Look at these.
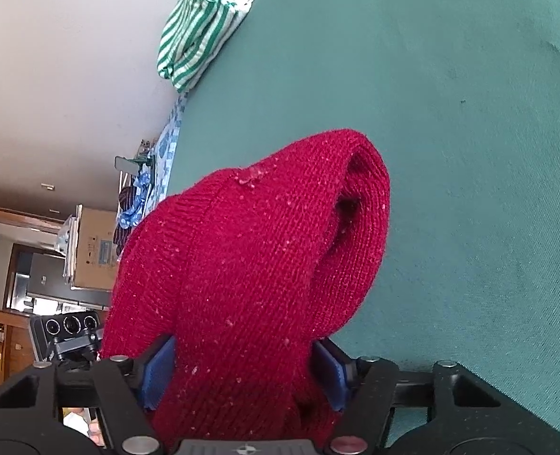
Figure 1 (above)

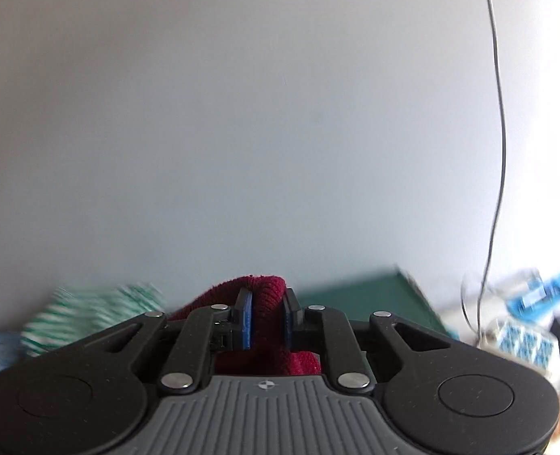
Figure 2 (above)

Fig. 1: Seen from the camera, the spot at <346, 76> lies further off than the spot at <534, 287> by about 143 millimetres.
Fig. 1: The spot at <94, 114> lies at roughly 1021 millimetres from the camera.
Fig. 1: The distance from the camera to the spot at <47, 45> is 682 millimetres.
